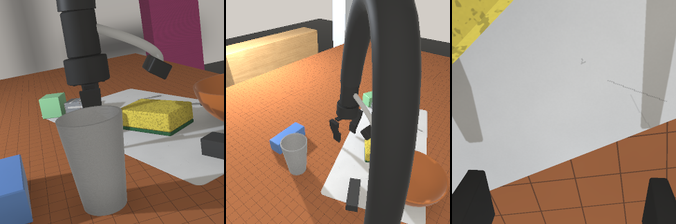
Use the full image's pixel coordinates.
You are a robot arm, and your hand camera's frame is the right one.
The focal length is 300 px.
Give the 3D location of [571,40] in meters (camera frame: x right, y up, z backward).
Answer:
(0.002, 0.024, -0.102)

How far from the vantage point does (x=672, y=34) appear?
9.8cm

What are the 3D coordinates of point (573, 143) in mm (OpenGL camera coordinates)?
(4, -13, -128)

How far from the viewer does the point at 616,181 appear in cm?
14.1

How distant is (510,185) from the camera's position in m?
0.145

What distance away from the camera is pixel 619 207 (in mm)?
151

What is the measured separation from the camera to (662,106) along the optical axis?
11.5 cm

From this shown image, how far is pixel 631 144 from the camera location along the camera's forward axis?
0.418 feet

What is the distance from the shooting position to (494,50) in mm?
106

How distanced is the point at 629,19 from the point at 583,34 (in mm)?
16

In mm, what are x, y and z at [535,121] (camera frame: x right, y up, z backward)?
(-11, -4, -122)

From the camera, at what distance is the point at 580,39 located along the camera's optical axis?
101 millimetres

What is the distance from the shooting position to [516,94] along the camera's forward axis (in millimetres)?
115
